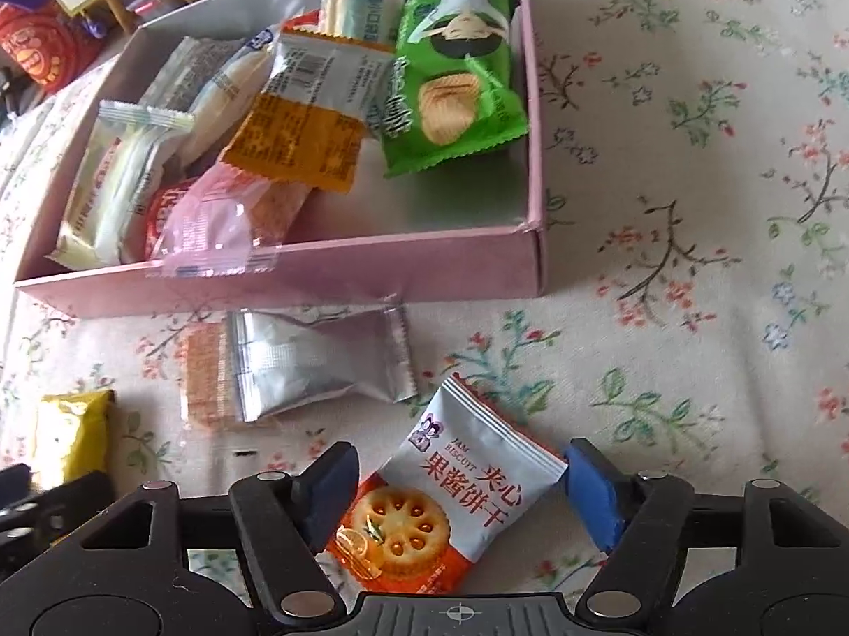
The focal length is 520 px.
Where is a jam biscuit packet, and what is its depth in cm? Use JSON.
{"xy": [453, 501], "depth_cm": 13.5}
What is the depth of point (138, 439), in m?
0.191
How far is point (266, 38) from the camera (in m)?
0.234
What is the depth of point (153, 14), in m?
0.919
